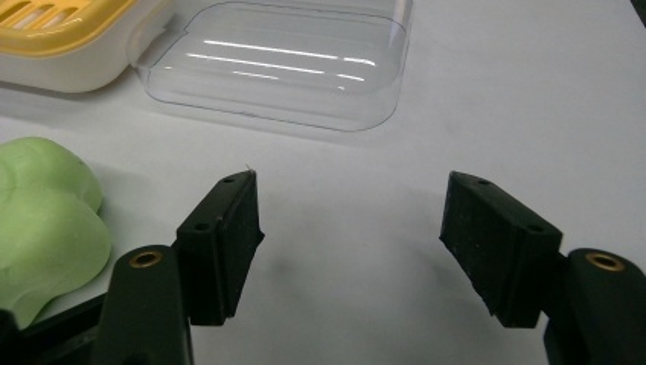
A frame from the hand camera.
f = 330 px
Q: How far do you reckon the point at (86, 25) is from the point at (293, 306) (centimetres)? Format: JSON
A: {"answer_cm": 15.0}
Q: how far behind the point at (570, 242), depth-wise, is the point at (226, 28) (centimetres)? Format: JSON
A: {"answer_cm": 7.8}
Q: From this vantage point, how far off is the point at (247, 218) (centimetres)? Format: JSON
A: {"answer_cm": 8.7}
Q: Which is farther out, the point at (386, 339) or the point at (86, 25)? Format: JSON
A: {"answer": "point at (86, 25)"}
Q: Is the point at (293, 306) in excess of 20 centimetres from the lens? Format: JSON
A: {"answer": false}
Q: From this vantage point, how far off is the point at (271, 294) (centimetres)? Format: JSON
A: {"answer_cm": 11.1}
